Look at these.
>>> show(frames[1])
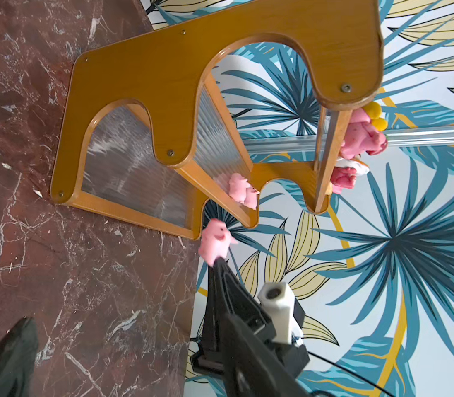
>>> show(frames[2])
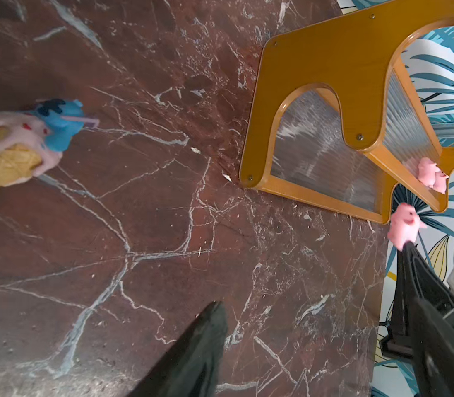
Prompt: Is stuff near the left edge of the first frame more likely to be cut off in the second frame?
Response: no

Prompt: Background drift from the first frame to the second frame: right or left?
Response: right

